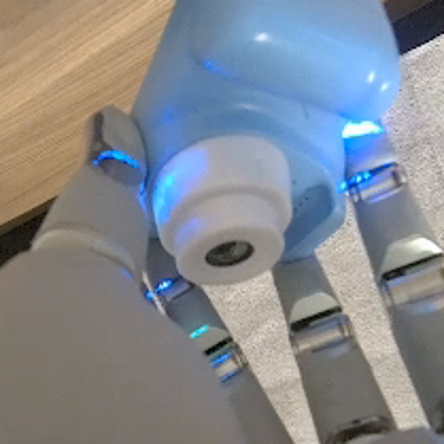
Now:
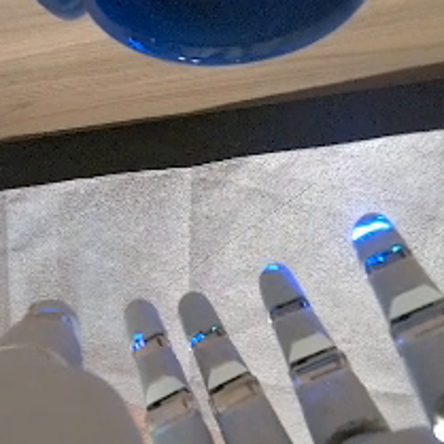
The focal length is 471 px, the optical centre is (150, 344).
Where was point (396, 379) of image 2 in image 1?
hidden
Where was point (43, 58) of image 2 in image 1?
out of view
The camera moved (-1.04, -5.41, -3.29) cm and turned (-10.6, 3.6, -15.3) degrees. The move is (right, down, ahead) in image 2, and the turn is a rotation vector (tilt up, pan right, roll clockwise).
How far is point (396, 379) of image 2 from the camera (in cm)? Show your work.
Match in image 1: hidden, so can't triangulate
Depth ≈ 39.3 cm
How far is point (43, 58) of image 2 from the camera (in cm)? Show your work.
Match in image 1: out of view, so can't triangulate
Depth ≈ 39.1 cm
